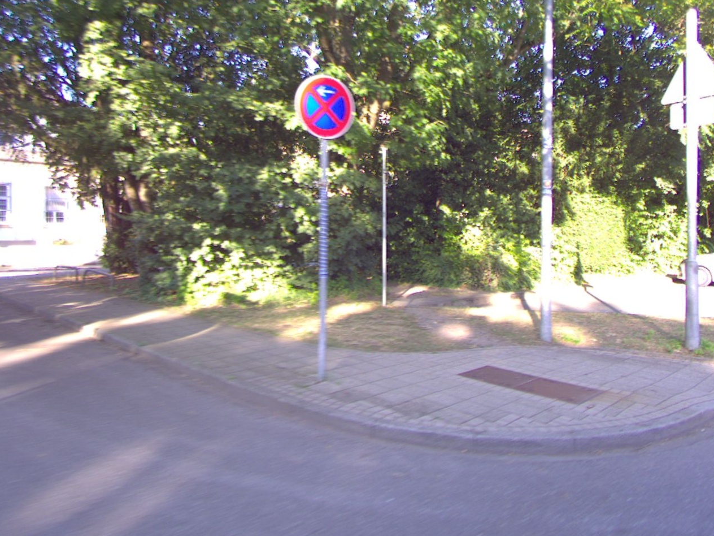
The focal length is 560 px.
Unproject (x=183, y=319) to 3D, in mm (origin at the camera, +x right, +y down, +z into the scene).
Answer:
(-2682, 770, 8558)

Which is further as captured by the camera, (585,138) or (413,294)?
(585,138)

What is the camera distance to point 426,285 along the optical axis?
1452 cm

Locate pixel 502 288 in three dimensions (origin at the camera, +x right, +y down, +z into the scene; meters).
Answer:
(3.62, 0.48, 14.31)

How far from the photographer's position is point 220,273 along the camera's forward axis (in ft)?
35.5

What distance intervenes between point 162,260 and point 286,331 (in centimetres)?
460

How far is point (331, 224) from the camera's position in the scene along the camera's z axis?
10896 millimetres

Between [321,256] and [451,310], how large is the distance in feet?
9.47

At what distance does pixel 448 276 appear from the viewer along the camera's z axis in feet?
49.5

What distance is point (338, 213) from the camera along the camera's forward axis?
1078 centimetres

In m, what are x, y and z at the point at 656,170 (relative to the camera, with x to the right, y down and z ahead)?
(9.88, -3.12, 19.02)

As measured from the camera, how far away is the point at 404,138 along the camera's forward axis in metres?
10.9

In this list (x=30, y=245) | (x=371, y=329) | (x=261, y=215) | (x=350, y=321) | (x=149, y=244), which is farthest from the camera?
(x=30, y=245)

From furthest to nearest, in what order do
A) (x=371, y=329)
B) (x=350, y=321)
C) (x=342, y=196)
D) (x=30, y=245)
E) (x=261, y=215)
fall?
(x=30, y=245), (x=261, y=215), (x=342, y=196), (x=350, y=321), (x=371, y=329)

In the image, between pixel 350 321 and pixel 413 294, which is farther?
pixel 413 294

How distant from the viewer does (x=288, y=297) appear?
10708mm

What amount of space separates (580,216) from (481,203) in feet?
10.0

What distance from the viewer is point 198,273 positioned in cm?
1080

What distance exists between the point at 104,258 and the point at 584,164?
50.4 ft

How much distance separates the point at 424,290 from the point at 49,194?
954 inches

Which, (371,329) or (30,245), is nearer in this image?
(371,329)

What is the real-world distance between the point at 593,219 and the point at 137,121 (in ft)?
43.5

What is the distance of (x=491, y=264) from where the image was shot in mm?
14448
